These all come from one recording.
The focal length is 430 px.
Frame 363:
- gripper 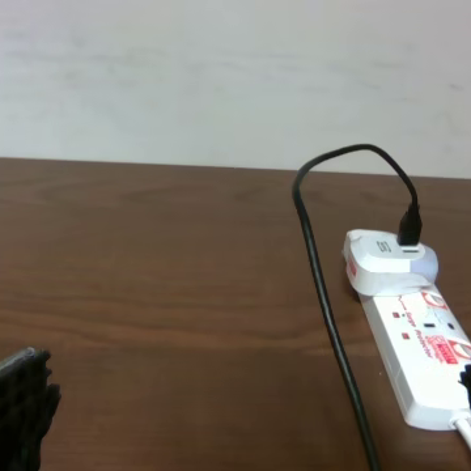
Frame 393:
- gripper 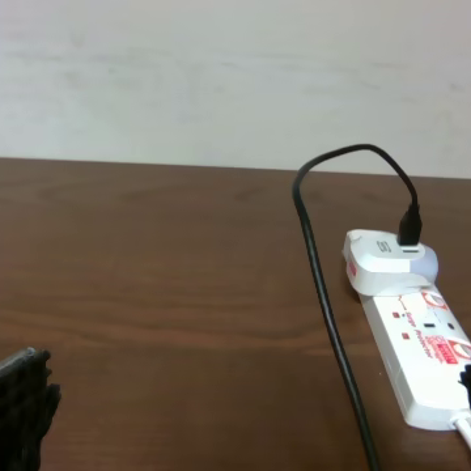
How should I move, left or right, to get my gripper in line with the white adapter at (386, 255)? Hmm, right.
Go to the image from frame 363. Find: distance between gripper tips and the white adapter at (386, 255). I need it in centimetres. Estimated at 27 cm.
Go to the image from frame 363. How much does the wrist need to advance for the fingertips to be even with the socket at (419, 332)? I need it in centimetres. About 18 cm, forward only.
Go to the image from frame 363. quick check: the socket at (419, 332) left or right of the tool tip Pretty sure it's right.
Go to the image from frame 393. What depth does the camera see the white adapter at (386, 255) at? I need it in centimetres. Maybe 34 cm.
